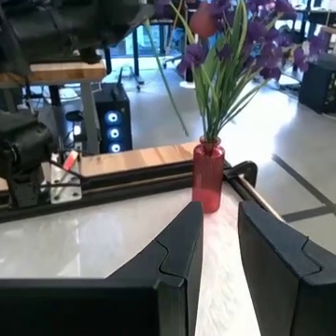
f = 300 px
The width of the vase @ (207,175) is 47 mm.
